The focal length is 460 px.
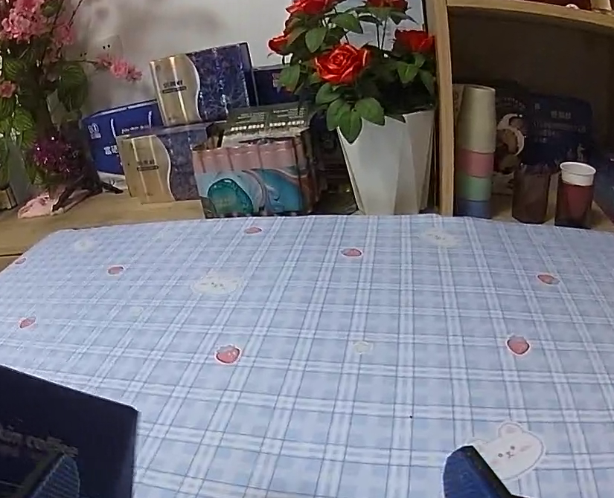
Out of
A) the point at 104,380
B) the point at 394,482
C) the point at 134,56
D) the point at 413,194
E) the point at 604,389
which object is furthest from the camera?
the point at 134,56

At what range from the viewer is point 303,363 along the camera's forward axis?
1.416ft

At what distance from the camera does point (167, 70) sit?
0.916 m

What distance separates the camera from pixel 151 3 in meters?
1.021

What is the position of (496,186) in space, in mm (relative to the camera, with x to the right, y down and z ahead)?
(388, -138, 886)

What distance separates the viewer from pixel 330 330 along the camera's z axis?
1.575ft

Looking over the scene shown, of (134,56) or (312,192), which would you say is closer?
(312,192)

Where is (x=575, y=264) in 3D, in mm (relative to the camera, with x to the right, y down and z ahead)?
(381, 6, 571)

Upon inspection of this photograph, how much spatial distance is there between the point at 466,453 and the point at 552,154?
3.162 ft

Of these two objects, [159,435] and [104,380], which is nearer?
[159,435]

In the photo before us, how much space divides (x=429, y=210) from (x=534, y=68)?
0.449 metres

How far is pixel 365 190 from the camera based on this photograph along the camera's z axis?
78.0cm

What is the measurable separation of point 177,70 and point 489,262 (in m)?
0.730

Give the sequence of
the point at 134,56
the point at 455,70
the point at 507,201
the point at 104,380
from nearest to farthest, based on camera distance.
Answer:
1. the point at 104,380
2. the point at 507,201
3. the point at 455,70
4. the point at 134,56

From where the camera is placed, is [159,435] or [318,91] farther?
[318,91]

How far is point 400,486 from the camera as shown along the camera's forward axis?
29.6 cm

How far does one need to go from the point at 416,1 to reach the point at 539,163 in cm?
42.4

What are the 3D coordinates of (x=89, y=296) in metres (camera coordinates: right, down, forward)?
(-0.306, 0.061, 0.595)

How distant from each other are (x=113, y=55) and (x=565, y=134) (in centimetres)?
112.6

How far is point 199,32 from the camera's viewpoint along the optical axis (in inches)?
40.81

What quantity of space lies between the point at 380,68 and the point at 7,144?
3.453 ft

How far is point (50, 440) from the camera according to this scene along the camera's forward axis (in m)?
0.145

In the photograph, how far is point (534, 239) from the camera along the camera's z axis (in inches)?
25.43
